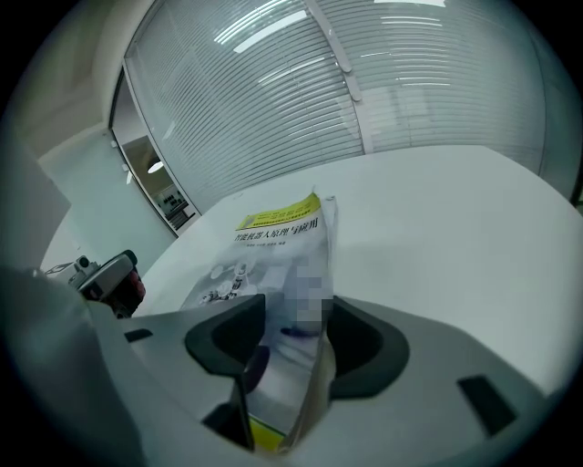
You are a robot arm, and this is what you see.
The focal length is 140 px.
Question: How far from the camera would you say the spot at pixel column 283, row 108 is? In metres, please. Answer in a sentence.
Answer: Seen from the camera, the spot at pixel column 283, row 108 lies at a depth of 0.377 m.

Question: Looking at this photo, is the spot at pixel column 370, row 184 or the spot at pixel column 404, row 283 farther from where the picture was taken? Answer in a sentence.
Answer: Comparing how far the spot at pixel column 370, row 184 and the spot at pixel column 404, row 283 are from the camera, the farther is the spot at pixel column 370, row 184.

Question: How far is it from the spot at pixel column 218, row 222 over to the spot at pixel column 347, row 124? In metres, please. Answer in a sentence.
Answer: The spot at pixel column 218, row 222 and the spot at pixel column 347, row 124 sit about 0.511 m from each other.

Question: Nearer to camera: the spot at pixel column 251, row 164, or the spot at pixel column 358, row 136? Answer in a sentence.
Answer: Looking at the spot at pixel column 251, row 164 and the spot at pixel column 358, row 136, what sits nearer the lens is the spot at pixel column 358, row 136.

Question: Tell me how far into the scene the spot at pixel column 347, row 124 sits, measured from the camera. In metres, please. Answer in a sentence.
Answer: The picture puts the spot at pixel column 347, row 124 at a depth of 0.363 m.

